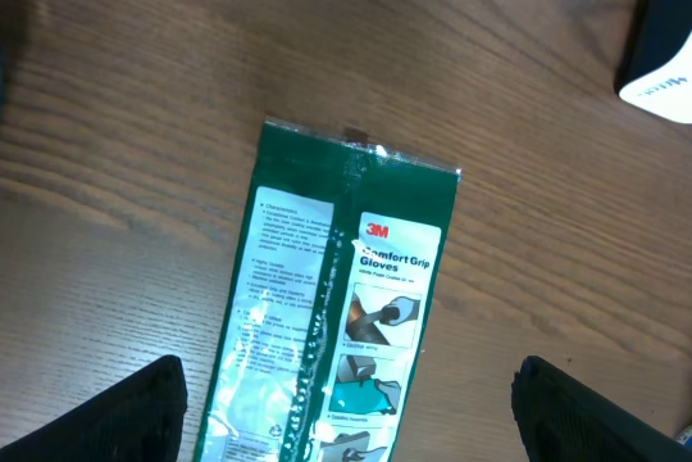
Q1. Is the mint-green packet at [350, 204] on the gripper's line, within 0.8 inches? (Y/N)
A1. N

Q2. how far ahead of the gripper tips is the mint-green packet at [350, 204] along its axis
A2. Around 18.5 centimetres

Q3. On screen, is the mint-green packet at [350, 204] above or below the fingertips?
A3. Above

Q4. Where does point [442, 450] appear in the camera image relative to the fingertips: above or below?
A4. Below

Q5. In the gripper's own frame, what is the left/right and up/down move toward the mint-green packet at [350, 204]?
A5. Right 0.1 centimetres, down 3.4 centimetres

